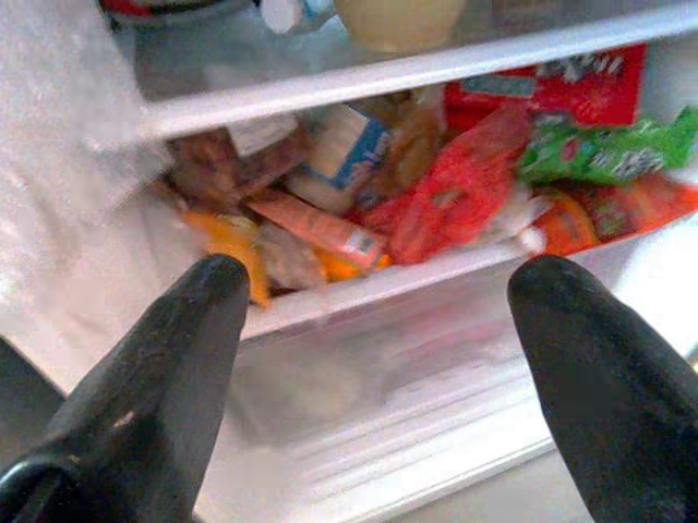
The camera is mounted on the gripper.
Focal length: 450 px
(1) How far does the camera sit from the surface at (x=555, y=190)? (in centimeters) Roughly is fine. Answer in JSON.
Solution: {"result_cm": 46}
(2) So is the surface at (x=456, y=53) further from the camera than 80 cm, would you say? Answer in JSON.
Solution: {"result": false}
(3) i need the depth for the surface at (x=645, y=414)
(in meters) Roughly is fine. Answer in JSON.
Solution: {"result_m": 0.06}
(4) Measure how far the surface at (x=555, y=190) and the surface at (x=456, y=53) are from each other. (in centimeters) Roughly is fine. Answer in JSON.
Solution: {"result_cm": 21}
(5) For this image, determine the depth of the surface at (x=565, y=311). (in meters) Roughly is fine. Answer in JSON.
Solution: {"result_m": 0.08}
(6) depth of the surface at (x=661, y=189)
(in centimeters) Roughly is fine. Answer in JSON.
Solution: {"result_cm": 47}
